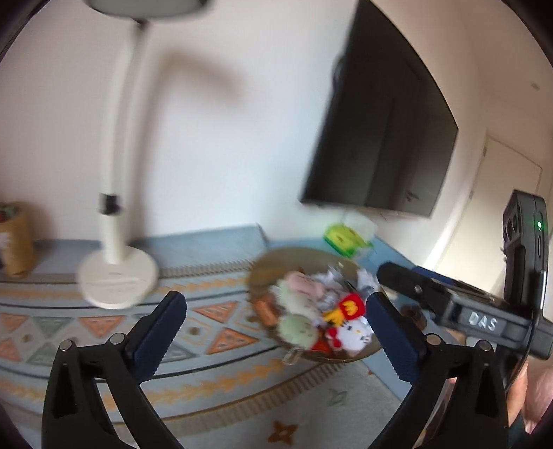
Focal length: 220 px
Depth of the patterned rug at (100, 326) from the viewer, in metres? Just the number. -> 0.212
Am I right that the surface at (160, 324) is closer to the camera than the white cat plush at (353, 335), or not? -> Yes
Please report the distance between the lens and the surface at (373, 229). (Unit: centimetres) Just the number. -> 61.9
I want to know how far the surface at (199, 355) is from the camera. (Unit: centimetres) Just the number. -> 24.6
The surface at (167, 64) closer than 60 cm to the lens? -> Yes
